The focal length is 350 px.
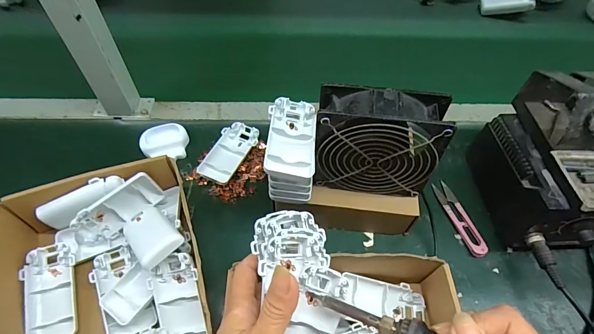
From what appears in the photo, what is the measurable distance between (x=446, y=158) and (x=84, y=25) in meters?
0.477

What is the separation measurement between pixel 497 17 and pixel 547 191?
1.692ft

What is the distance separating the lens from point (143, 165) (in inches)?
15.37

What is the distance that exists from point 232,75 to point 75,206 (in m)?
0.557

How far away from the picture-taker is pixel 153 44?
0.738 m

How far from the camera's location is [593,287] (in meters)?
0.388

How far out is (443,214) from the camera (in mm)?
435

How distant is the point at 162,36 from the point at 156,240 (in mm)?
558

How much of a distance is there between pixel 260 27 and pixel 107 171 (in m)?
0.578

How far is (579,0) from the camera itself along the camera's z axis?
74.0 centimetres

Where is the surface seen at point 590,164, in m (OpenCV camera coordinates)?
(0.305, -0.002, 0.361)

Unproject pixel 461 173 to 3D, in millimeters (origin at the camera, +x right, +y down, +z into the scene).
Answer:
(223, 9, 473)

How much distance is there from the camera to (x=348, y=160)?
1.135ft

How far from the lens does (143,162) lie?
15.36 inches

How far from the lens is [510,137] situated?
15.93 inches

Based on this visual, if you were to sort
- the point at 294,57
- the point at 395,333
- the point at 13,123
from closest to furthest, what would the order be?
the point at 395,333
the point at 13,123
the point at 294,57

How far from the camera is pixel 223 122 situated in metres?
0.509

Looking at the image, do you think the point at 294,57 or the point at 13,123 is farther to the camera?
the point at 294,57

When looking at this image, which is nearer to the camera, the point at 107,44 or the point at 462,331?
the point at 462,331

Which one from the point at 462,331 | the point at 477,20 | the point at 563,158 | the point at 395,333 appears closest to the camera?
the point at 462,331

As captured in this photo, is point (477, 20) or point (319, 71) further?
point (319, 71)

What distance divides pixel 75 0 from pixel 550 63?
945 mm

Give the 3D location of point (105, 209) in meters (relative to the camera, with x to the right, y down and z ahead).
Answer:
(-0.207, 0.046, 0.377)
